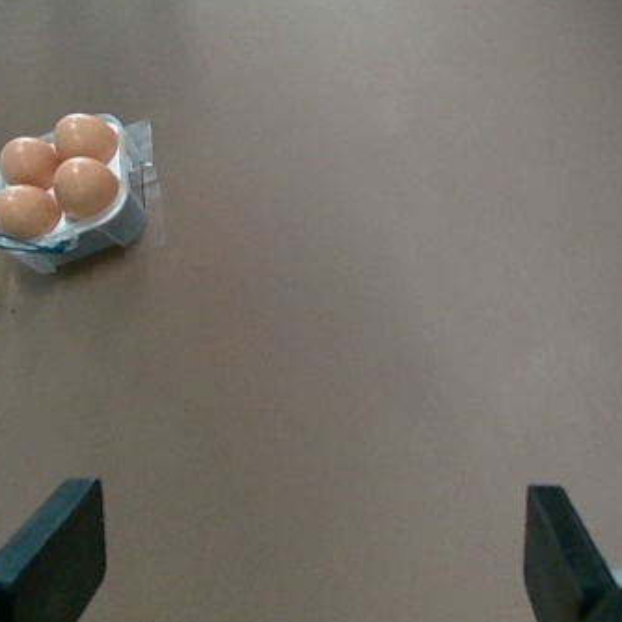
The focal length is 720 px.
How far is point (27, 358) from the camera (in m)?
0.470
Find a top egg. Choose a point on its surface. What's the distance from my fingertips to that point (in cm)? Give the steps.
Where the fingertips would meet: at (320, 498), depth ≈ 16.4 cm
Top egg: at (79, 135), depth ≈ 50.0 cm
Ahead = object depth − fingertip depth = 50.0 − 16.4 = 33.6 cm
Right of the fingertips ≈ -19.0 cm
Down from the fingertips ≈ -13.0 cm
Total distance = √(ahead² + right² + down²) = √(33.6² + (-19.0)² + (-13.0)²) = 40.7 cm
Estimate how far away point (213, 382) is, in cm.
42.6
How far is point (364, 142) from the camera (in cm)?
50.0
